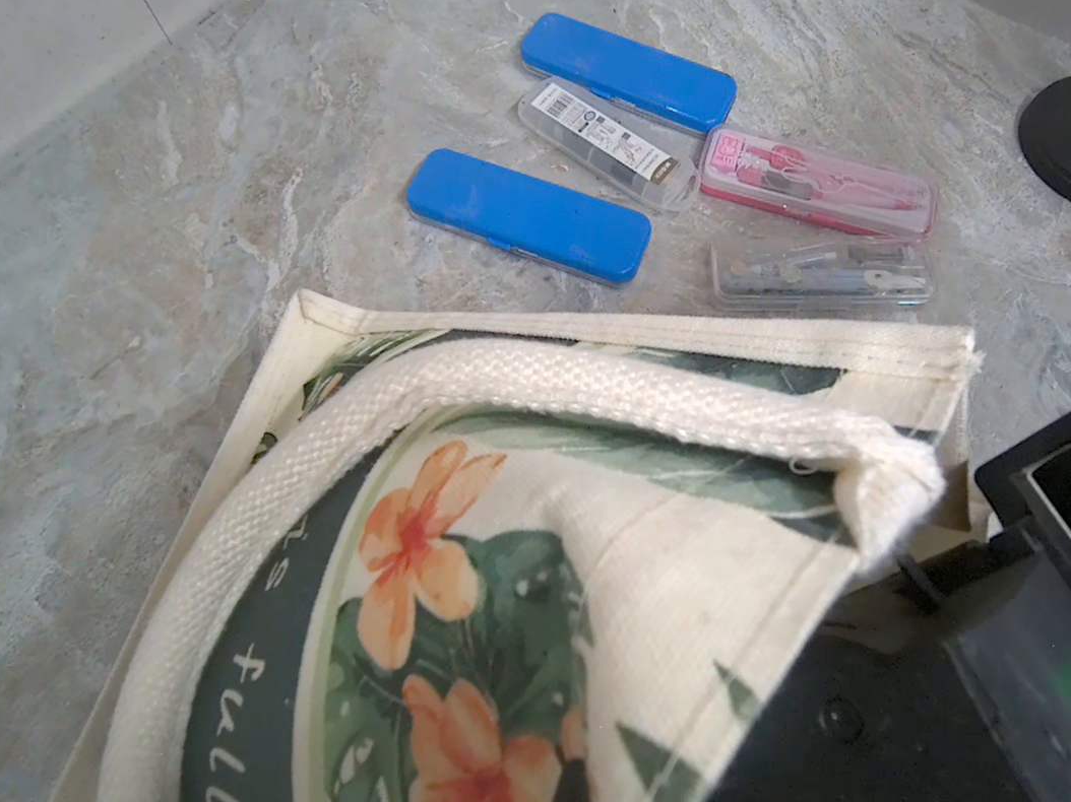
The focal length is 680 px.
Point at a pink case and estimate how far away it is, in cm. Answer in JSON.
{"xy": [846, 196], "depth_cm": 45.3}
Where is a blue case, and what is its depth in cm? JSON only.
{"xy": [508, 208], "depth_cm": 44.3}
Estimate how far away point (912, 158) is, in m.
0.489
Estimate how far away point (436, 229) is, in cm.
44.5
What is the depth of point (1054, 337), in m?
0.430
